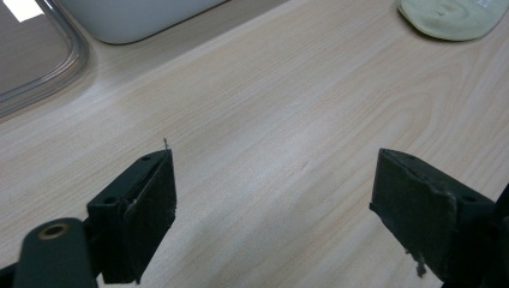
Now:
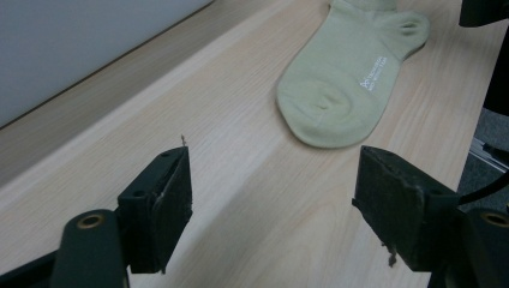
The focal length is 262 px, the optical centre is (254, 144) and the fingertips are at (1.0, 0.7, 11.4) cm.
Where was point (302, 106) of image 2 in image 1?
[422, 10]
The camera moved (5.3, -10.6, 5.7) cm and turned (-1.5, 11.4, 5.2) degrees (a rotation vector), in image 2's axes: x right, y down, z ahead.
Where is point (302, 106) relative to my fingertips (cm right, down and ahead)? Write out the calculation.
Same point in image 1: (422, 10)
Lens distortion: small
With the camera's turn undone = (422, 10) rotated by (1.5, -11.4, -5.2) degrees = (346, 3)
Disparity in y = 3 - 106 = -103 px
Pixels from centre = 3 - 144 = -141 px
Depth = (focal length * move down - pixels from centre * move ahead) / disparity = (262 * (-10.6) - (-141) * 5.7) / (-103) = (-2777.2 - (-803.7)) / (-103) = -1973.5 / (-103) = 19.2 cm
Right of the camera = (x - centre x) * depth / focal length = (302 - 254) * 19.2 / 262 = 3.5 cm
Down from the camera = (y - centre y) * depth / focal length = (106 - 144) * 19.2 / 262 = -2.8 cm
From the fingertips = (right, down, depth) - fingertips = (3.5, -2.8, 19.2) - (1.0, 0.7, 11.4) = (2.5, -3.5, 7.8) cm
Between the fingers? no
